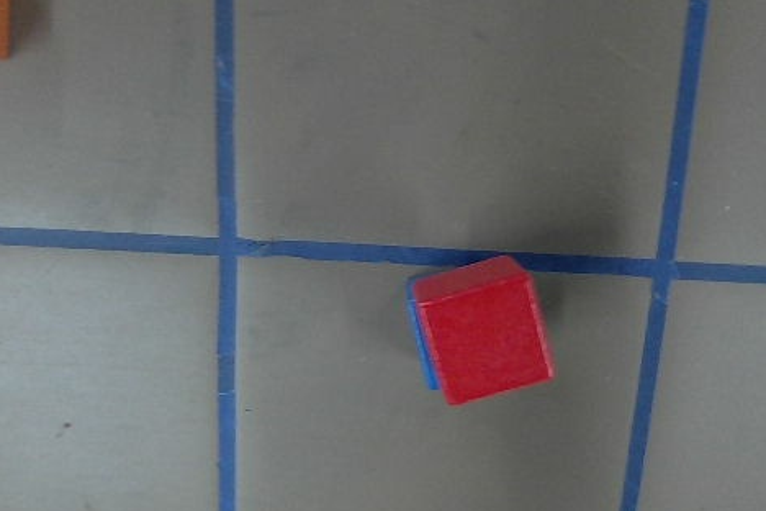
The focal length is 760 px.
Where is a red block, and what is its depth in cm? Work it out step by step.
Pixel: (482, 323)
Edge pixels: (426, 344), (541, 313)
Size in the image = √((541 − 426)² + (344 − 313)²) = 119 px
True size ≈ 5.1 cm
Distance = focal length × true size / size in the image = 760 × 5.1 / 119 = 32.6 cm
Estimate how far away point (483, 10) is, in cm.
38.3
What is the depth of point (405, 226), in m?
0.411
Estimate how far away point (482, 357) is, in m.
0.328
